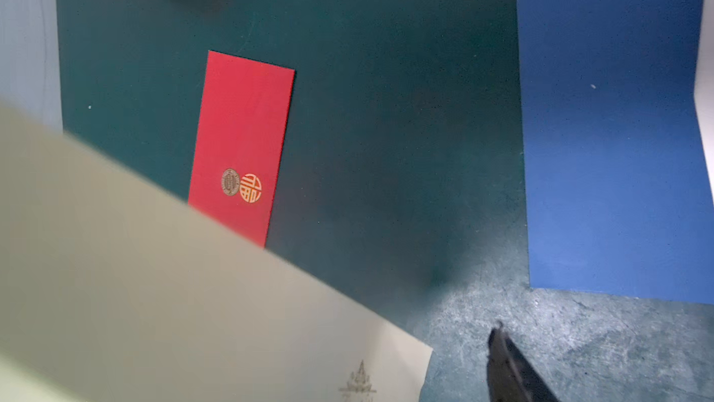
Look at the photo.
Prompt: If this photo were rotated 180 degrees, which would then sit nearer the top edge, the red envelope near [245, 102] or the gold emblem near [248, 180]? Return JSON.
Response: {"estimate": "the gold emblem"}

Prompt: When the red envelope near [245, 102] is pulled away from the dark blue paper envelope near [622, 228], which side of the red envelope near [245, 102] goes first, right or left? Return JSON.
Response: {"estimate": "left"}

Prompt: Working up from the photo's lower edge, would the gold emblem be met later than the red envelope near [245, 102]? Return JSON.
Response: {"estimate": "no"}

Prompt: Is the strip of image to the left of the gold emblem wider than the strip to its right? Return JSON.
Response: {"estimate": "no"}

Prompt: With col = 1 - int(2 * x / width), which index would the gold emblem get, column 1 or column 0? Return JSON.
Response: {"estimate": "column 1"}

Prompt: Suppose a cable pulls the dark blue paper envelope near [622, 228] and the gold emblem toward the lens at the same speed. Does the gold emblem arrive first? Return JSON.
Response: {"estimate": "no"}

